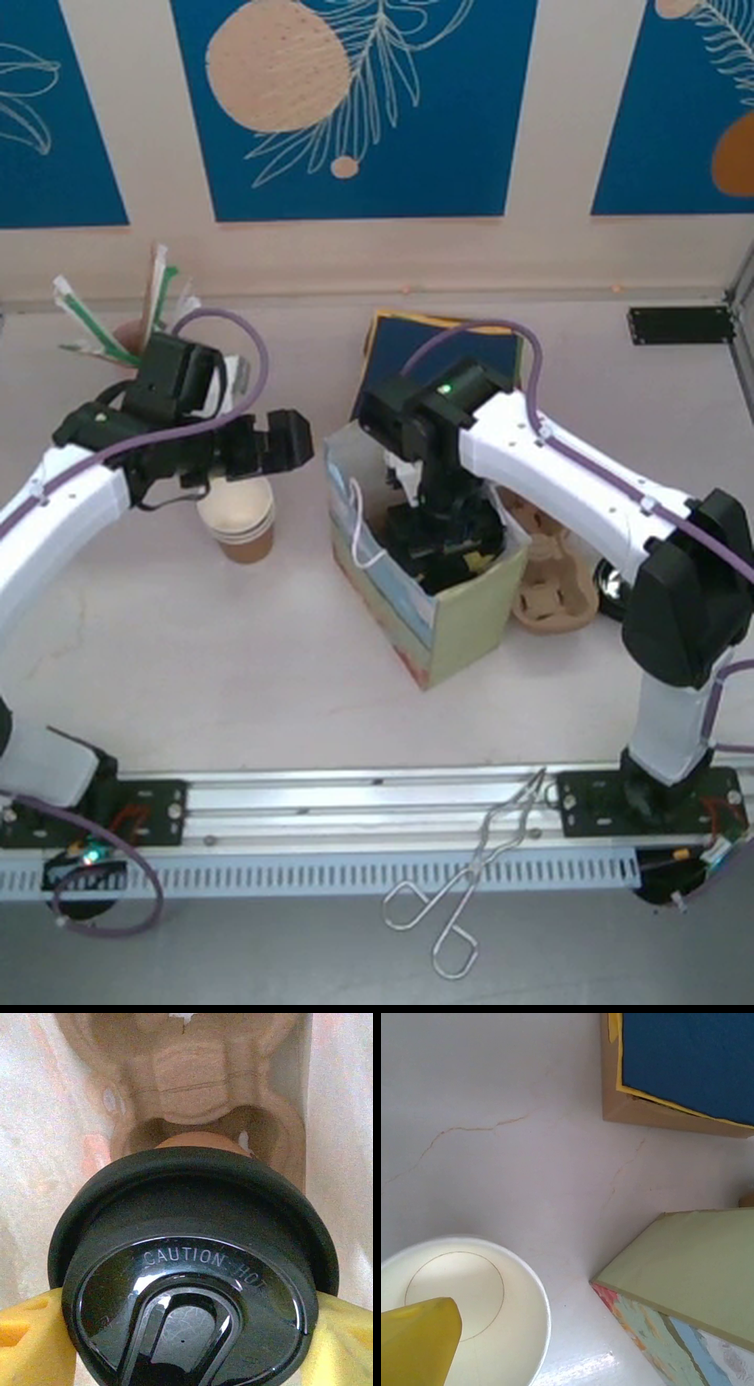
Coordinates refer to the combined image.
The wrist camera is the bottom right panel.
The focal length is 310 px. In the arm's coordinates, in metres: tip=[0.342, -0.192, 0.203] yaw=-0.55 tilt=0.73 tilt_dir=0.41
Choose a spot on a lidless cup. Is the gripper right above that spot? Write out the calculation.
Lidless cup: at (458, 1294)
Where the gripper would land: (552, 1284)
Gap right in the picture ~ -0.040 m
Gap up in the picture ~ -0.015 m
Picture right, in the arm's axes = (cos(yaw), sin(yaw)) = (cos(-0.55), sin(-0.55)) = (0.853, -0.523)
Picture up, in the arm's axes = (-sin(yaw), cos(yaw)) = (0.523, 0.853)
Move = gap right * picture right + gap up * picture up = -0.040 * (0.853, -0.523) + (-0.015) * (0.523, 0.853) = (-0.042, 0.008) m
Goal = tip + move = (0.342, -0.192) + (-0.042, 0.008) = (0.300, -0.184) m
Length of the move = sqrt((-0.042)**2 + 0.008**2) = 0.043 m
Lined up (within 0.02 m)? 0.043 >= 0.02, so no
